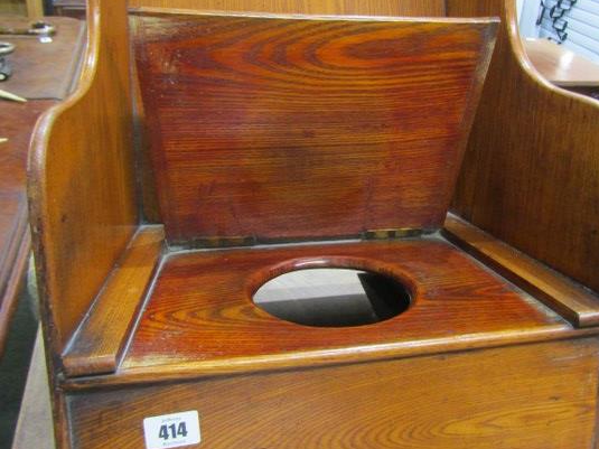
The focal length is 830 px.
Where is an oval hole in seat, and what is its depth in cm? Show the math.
Pixel: (333, 297)
Edges: (252, 297), (410, 298)
Apparent span = sqrt((410 - 252)**2 + (298 - 297)**2) = 158 px
Real span ~ 13.4 cm
Distance from the camera = focal length * real span / apparent span = 830 * 13.4 / 158 = 70.4 cm
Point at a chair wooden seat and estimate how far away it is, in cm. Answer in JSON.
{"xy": [252, 338], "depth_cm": 43.8}
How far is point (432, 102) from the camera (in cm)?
51.0
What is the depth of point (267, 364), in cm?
42.2
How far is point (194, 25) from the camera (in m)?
0.46
